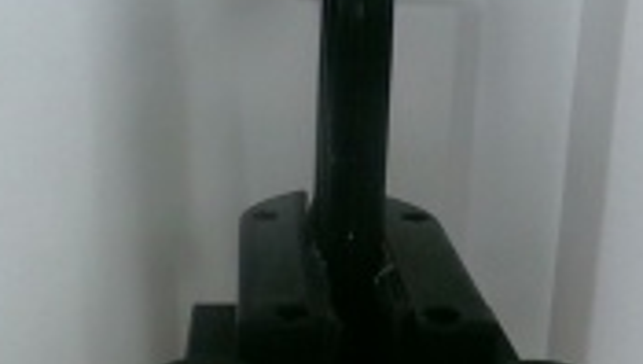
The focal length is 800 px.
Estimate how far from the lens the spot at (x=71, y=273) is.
28.5 cm

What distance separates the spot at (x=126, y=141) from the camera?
28.5 cm

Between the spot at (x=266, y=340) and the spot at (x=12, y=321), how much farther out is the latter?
20.2 cm

